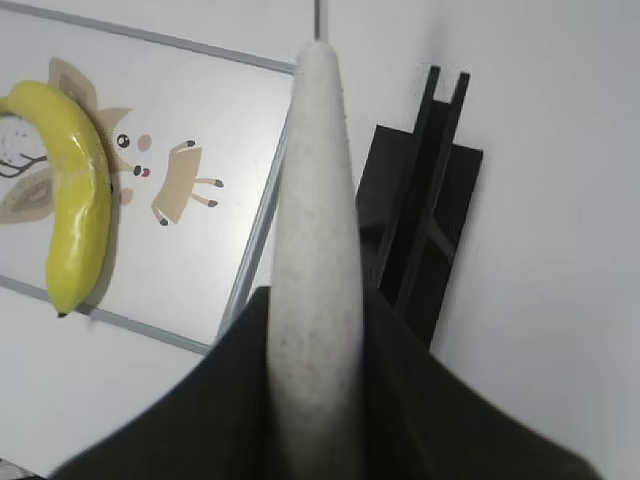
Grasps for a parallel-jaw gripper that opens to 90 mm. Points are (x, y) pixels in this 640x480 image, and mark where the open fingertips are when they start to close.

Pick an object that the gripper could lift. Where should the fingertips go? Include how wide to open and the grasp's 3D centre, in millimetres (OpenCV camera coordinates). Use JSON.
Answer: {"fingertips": [[377, 181], [455, 202]], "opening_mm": 41, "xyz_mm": [48, -15, 254]}

